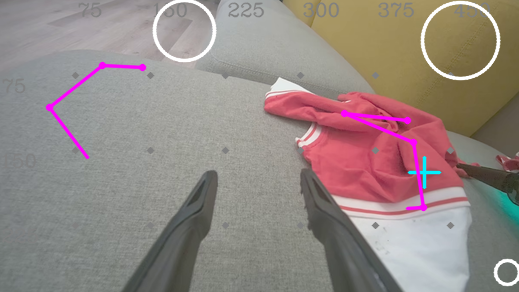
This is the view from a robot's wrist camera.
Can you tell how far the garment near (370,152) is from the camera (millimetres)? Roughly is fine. Its depth is about 252mm.
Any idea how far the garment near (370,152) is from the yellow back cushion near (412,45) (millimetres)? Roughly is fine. Roughly 587mm.
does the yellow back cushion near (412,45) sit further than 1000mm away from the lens no
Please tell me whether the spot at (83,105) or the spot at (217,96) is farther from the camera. That would be the spot at (217,96).
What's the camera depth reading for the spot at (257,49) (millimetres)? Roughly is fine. 598mm from the camera.
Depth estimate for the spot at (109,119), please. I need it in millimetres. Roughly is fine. Its depth is about 209mm.
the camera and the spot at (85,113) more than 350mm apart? no
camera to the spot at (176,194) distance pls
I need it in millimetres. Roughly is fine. I'd say 164mm.
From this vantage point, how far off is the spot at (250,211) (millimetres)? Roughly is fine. 170mm, roughly.
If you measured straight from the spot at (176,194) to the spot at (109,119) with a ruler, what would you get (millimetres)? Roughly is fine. Around 116mm, point to point.
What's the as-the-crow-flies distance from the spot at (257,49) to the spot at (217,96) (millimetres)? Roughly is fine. Somewhere around 363mm.
